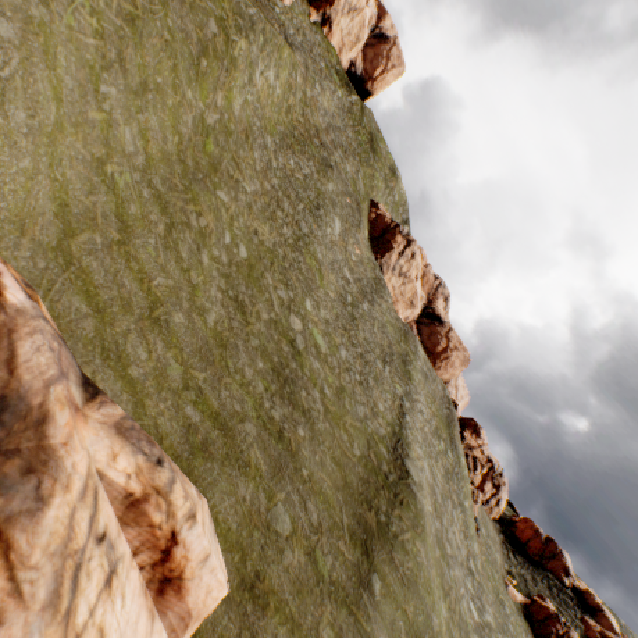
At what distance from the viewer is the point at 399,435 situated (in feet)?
110

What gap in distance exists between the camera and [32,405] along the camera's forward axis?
7753 mm

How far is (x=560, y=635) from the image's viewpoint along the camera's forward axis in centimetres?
4582

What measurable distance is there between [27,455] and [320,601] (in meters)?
13.5

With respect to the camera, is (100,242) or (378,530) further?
(378,530)

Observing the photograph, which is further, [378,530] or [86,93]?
[378,530]

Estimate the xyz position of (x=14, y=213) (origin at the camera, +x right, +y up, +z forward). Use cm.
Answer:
(-860, 299, 1167)

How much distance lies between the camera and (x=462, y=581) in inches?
1331

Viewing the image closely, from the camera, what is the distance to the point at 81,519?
797cm

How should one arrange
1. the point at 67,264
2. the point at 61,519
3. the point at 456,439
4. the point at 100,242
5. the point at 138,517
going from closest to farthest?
the point at 61,519
the point at 138,517
the point at 67,264
the point at 100,242
the point at 456,439

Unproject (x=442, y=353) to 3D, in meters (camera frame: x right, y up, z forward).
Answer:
(15.17, -4.26, 57.66)

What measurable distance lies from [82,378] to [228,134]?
74.1 ft

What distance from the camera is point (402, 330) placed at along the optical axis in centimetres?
5105

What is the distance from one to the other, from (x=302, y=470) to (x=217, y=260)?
11.3 meters

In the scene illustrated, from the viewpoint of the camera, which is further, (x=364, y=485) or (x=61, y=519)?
(x=364, y=485)

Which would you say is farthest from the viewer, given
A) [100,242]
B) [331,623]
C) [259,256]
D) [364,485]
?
[259,256]

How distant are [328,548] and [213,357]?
373 inches

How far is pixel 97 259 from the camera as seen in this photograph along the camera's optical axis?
14765 mm

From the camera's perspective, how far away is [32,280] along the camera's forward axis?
1191 centimetres

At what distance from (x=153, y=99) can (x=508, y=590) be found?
52.0 meters

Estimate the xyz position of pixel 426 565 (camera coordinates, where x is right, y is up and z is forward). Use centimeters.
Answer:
(575, -1352, 2557)

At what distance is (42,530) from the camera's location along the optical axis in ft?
22.5

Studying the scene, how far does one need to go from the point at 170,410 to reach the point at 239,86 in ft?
79.1
